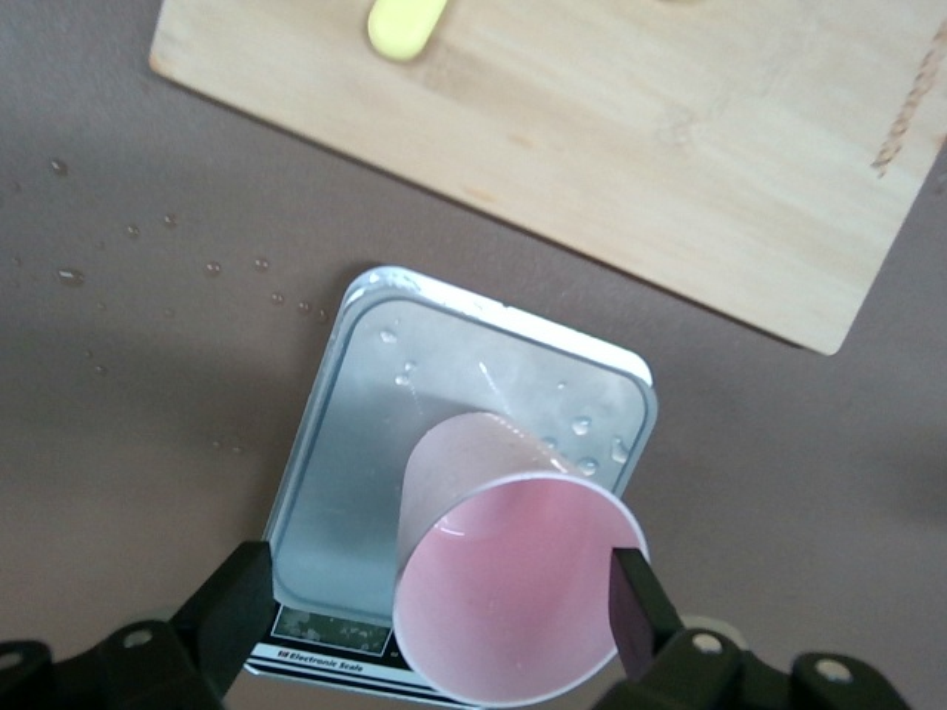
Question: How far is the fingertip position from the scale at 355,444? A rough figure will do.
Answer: 8 cm

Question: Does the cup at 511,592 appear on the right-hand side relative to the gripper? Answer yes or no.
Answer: Yes

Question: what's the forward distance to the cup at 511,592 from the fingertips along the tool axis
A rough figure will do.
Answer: 4 cm

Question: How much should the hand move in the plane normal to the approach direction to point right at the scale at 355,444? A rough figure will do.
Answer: 4 cm to the left, then 2 cm up

